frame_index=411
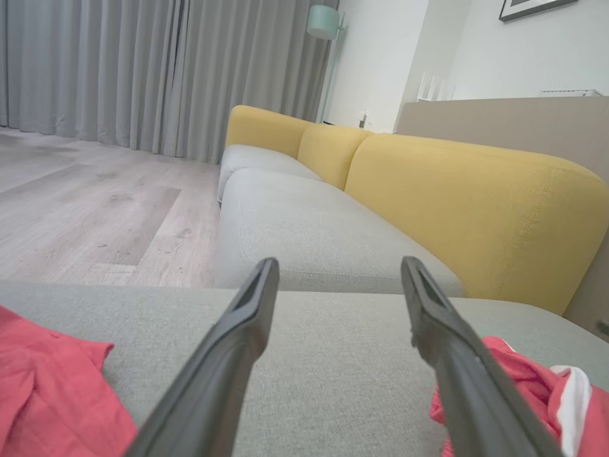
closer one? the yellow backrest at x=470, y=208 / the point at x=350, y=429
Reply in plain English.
The point at x=350, y=429 is in front.
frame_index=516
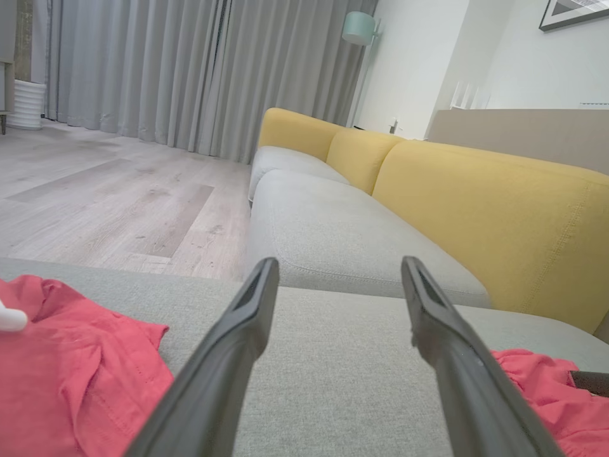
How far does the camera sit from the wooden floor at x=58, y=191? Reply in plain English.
I'd say 5.1ft.
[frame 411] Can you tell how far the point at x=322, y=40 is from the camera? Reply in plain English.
11.1ft.
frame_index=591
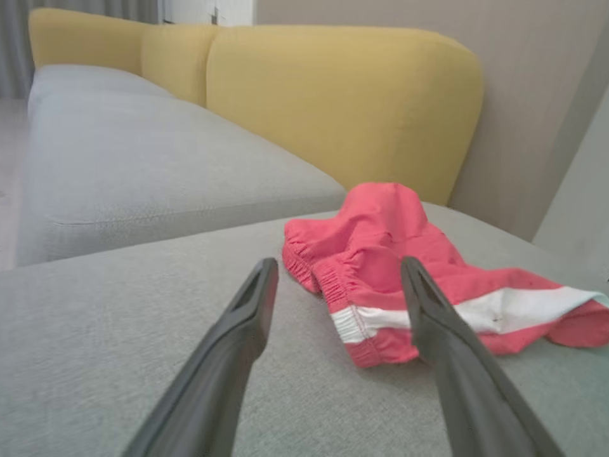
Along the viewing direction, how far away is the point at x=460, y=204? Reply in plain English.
Somewhere near 2.8ft.
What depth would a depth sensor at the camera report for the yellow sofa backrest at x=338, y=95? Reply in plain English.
About 2.5ft.
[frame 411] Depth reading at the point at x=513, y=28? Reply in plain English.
The depth is 4.6ft.
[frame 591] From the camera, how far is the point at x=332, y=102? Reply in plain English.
The depth is 2.5ft.
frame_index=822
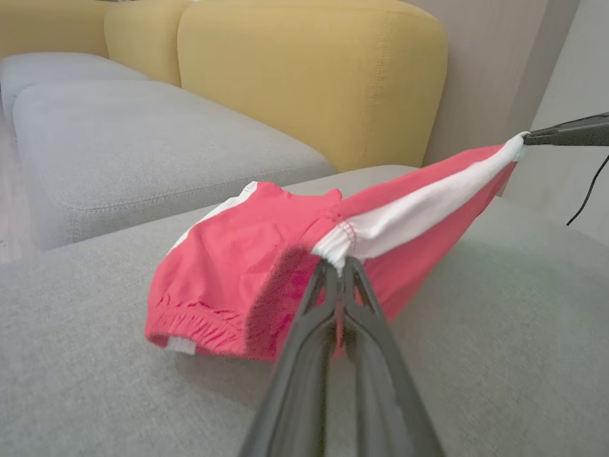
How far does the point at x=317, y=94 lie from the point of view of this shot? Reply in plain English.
Roughly 2.6ft from the viewpoint.
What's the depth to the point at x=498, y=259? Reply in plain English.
Close to 1.1ft.
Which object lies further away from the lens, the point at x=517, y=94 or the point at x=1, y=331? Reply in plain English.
The farther one is the point at x=517, y=94.
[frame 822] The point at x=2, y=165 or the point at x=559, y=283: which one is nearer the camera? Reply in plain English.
The point at x=559, y=283, it seems.
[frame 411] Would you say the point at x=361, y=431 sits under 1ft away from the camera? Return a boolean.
True
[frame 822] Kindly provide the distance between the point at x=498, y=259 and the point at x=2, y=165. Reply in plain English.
Close to 5.9ft.
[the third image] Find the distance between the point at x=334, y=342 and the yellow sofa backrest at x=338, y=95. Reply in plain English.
Around 2.2ft.
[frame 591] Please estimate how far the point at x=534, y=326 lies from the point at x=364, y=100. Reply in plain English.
I'd say 1.9ft.
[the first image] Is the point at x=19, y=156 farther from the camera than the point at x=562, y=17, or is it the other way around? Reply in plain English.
The point at x=19, y=156 is more distant.
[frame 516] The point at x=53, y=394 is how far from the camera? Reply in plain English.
It's 0.6ft away.
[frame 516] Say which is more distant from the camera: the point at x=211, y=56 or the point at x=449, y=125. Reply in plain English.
the point at x=211, y=56
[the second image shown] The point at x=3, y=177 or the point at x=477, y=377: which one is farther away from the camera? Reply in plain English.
The point at x=3, y=177, by depth.
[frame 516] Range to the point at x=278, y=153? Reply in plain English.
Somewhere near 7.4ft.
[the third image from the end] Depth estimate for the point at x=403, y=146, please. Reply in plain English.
That's 5.0ft.
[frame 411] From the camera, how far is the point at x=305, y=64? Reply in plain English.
It's 11.2ft away.
